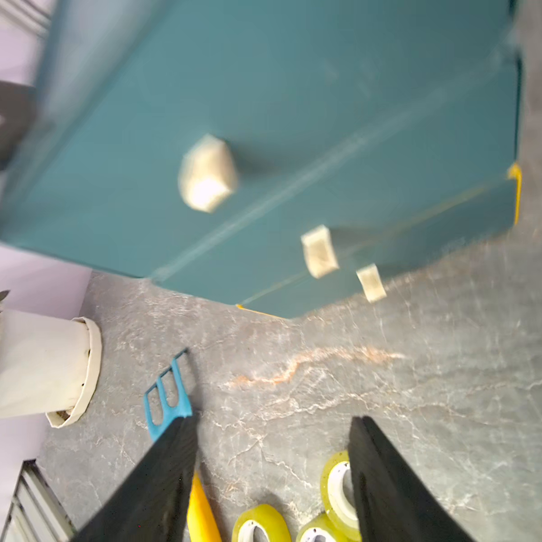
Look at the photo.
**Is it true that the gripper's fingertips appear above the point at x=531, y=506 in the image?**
yes

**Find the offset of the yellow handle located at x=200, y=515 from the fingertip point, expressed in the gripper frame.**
0.062m to the left, 0.221m down, 0.086m forward

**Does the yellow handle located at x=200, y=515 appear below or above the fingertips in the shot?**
below

